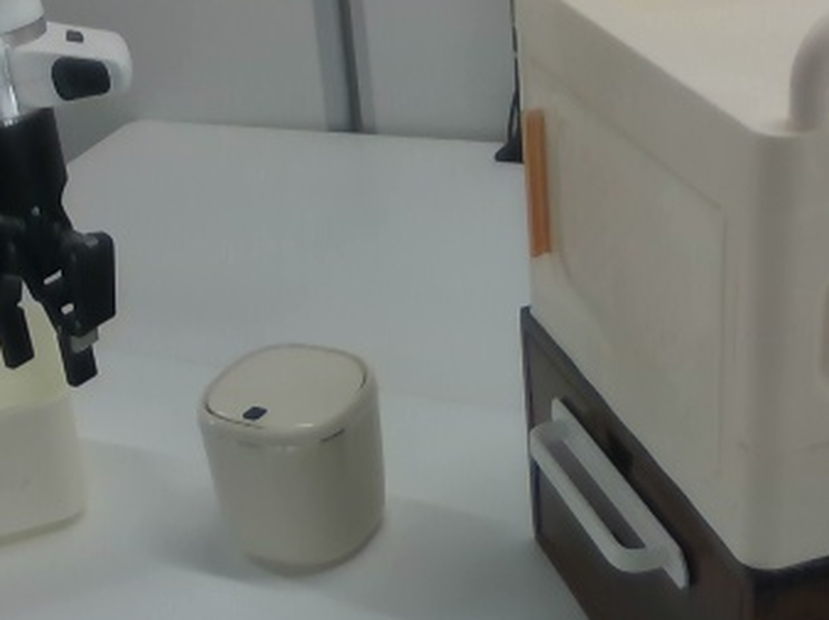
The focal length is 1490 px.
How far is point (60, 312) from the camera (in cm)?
91.7
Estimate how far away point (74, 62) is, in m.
0.846
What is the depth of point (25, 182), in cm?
87.4
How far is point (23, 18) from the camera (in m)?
0.837
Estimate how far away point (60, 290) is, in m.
0.918
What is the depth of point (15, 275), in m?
0.927
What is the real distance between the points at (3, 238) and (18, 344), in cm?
8.8
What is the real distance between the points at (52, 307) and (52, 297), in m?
0.007
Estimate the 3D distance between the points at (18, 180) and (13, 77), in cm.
6.2
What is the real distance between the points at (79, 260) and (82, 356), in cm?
7.6
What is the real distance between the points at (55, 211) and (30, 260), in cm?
3.5
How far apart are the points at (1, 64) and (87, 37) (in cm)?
6.0
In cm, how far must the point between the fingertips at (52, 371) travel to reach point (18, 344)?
3.1
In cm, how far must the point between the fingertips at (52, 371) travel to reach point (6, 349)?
3.4
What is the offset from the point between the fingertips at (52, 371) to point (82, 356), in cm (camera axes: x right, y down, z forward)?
2.5, -0.7, -3.7
